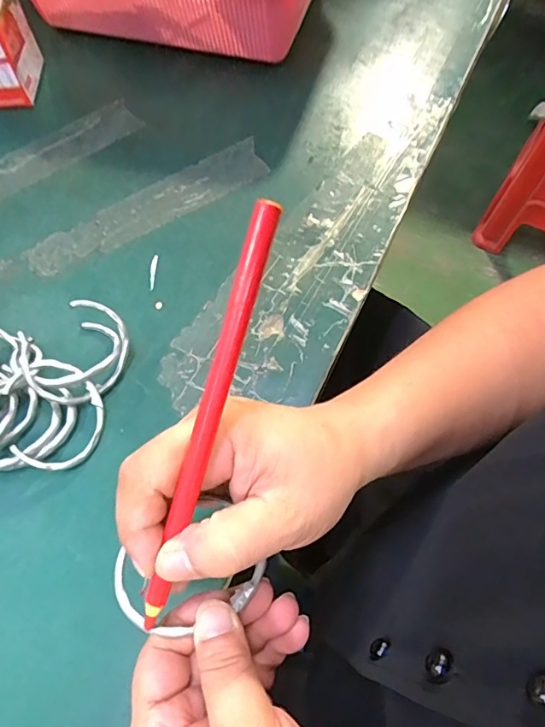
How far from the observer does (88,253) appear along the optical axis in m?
0.379

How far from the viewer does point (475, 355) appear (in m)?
0.266

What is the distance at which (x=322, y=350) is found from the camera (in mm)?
334

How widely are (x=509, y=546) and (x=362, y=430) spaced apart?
7.3 centimetres

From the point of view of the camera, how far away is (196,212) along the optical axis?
39.6 centimetres

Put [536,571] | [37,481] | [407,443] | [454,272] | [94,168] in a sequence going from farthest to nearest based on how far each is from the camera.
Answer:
[454,272], [94,168], [37,481], [407,443], [536,571]

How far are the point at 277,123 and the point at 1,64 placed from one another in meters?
0.228

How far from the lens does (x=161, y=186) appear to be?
0.408 metres

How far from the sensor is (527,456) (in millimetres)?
201

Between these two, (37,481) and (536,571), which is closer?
(536,571)

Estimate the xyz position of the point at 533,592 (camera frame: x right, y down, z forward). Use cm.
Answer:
(8.9, 7.9, 16.0)

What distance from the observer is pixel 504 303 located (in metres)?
0.292

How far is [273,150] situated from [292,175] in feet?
0.109

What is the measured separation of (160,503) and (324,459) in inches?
2.57

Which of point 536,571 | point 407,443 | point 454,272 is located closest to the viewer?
point 536,571

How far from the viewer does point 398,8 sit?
507mm

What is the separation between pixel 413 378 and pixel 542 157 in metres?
1.144

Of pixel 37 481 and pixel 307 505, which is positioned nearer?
pixel 307 505

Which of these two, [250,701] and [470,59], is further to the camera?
[470,59]

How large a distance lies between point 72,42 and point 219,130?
190mm

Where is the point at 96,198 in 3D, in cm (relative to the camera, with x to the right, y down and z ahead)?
(-13.9, -12.6, 40.3)

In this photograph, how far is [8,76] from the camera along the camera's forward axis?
43.3 cm

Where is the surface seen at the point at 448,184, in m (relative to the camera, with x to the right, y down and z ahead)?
(0.481, -0.474, 1.406)
